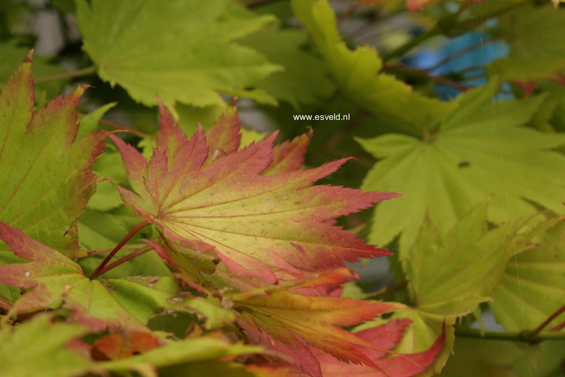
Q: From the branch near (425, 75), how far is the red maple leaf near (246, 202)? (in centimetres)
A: Approx. 12.8 cm
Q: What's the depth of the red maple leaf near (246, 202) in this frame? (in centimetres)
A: Approx. 16.7 cm
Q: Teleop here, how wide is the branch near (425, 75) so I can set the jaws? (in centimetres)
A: Approx. 0.3 cm
